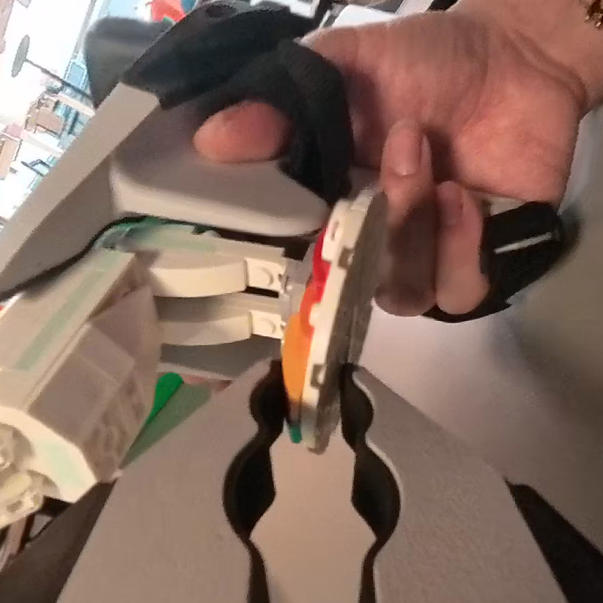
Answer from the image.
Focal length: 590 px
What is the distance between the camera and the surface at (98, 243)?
149 mm

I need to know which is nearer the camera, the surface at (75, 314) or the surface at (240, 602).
the surface at (240, 602)

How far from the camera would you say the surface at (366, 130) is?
189 mm

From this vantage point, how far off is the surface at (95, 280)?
136 mm

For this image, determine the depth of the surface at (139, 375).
134 mm

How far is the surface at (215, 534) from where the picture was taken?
80 mm

